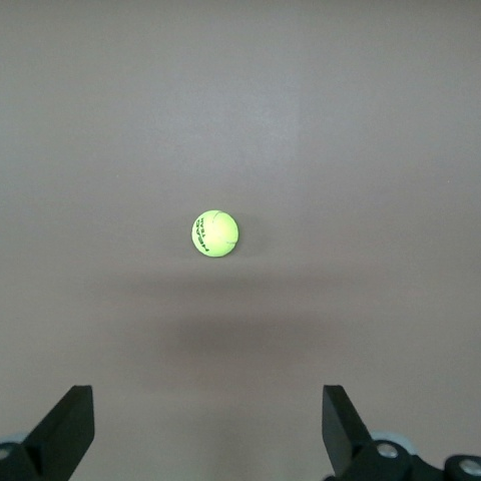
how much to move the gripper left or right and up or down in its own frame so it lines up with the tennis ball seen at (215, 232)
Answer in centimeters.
left 1.5 cm / up 4.6 cm
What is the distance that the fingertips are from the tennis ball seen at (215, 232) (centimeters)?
approx. 37.9 cm
